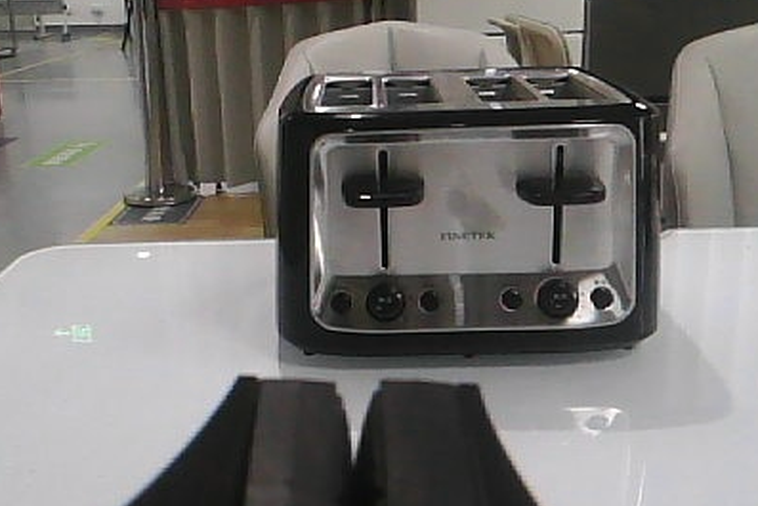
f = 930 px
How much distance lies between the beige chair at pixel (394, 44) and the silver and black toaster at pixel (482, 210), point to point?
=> about 40.2 inches
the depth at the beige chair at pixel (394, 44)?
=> about 62.7 inches
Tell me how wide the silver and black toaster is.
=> about 10.0 inches
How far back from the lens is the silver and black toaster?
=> about 24.4 inches
